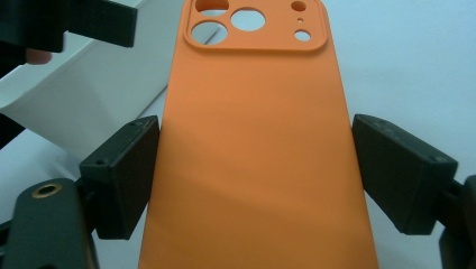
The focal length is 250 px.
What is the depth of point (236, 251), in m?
0.069
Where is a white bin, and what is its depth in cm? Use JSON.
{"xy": [84, 89], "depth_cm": 23.1}
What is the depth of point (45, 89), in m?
0.206
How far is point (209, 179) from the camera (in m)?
0.077
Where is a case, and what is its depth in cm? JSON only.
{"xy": [255, 146], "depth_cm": 8.2}
